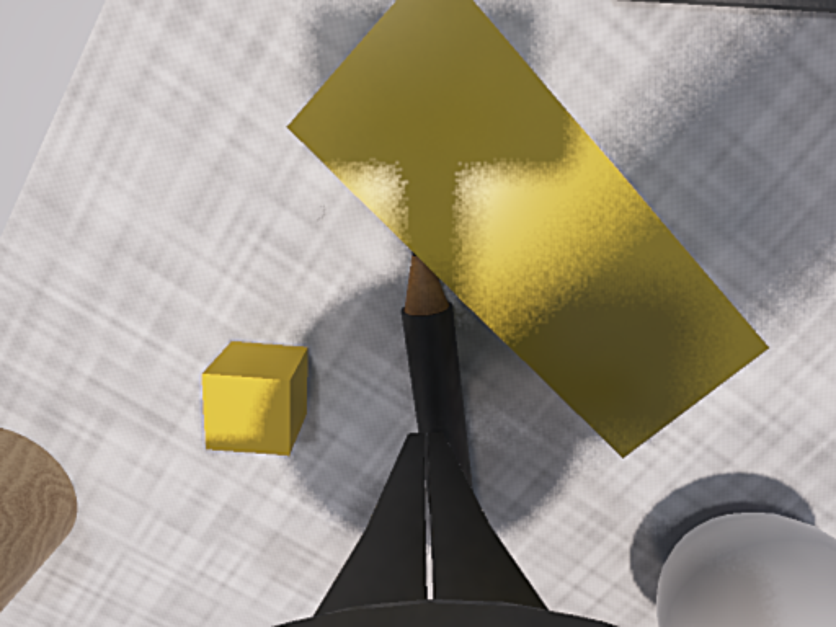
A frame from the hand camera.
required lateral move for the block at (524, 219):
right
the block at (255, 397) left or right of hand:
left
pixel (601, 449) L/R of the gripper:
right
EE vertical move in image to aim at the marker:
up
